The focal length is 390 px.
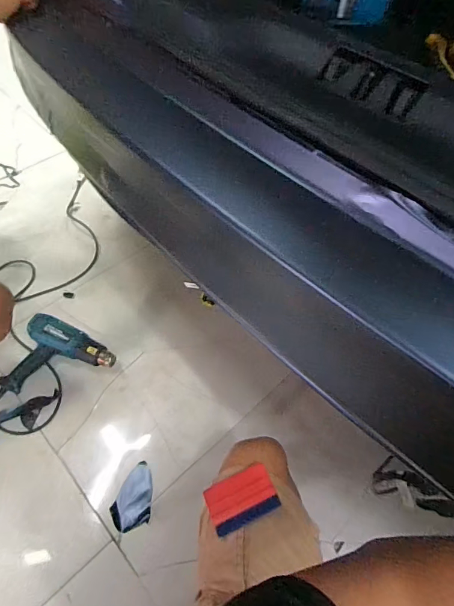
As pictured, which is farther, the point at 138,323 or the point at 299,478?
the point at 138,323

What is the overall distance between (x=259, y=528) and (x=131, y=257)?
86.0cm

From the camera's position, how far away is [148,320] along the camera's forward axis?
3.583 feet

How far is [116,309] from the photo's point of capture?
111.3 centimetres

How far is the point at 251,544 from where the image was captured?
0.53m

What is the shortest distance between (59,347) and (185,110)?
75.6cm

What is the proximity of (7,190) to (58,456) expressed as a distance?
972 mm

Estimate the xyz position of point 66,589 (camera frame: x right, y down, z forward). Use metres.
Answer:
(-0.308, 0.550, 0.743)

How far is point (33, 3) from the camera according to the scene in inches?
22.57

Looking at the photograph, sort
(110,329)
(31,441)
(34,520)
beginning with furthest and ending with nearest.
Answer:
(110,329) > (31,441) > (34,520)

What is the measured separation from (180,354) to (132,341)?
14.0 centimetres

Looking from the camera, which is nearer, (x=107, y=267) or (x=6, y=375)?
(x=6, y=375)

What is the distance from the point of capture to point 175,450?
35.29 inches

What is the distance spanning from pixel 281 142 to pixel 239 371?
0.66m

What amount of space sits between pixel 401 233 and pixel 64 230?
1.15 meters

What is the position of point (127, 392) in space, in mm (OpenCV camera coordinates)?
(-247, 222, 969)

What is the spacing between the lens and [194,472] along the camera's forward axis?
869 millimetres

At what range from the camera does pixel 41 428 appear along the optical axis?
3.002ft

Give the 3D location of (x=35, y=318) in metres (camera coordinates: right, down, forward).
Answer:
(-0.495, 0.041, 1.013)

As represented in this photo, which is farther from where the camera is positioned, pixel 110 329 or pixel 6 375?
pixel 110 329

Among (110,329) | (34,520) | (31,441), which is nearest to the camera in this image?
(34,520)

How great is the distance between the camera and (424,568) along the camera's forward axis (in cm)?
26.1

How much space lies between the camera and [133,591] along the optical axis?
0.74 meters
